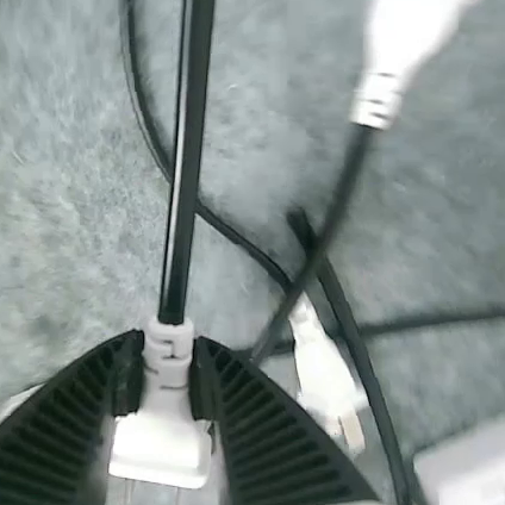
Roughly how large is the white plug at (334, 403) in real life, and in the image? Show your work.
True size ≈ 4.4 cm
Opposite edges: (293, 333), (362, 450)
Size in pixels = √((362 − 293)² + (450 − 333)²) = 136 px
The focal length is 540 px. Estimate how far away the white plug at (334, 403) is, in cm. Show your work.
Distance from the camera = focal length × true size / size in pixels = 540 × 4.4 / 136 = 17.5 cm
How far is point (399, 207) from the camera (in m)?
0.17
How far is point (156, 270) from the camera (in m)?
0.18
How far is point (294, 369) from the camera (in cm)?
19.1
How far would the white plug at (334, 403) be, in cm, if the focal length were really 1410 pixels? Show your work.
Distance from the camera = focal length × true size / size in pixels = 1410 × 4.4 / 136 = 45.6 cm
